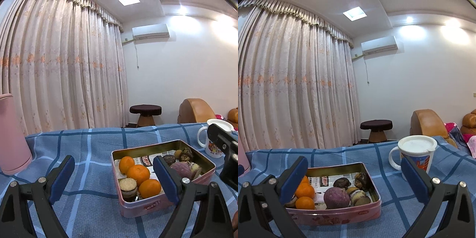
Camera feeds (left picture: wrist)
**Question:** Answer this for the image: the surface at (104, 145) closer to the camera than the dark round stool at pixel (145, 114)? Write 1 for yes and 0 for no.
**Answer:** 1

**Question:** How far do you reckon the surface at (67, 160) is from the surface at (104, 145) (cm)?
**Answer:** I'd say 22.5 cm.

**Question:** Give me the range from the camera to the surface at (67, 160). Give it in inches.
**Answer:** 3.8 in, roughly.

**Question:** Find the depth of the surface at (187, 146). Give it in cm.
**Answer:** 25.0 cm, roughly.

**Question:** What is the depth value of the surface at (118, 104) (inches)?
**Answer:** Roughly 90.2 in from the viewpoint.

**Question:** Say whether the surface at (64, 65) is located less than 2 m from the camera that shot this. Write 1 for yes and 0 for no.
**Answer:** 1

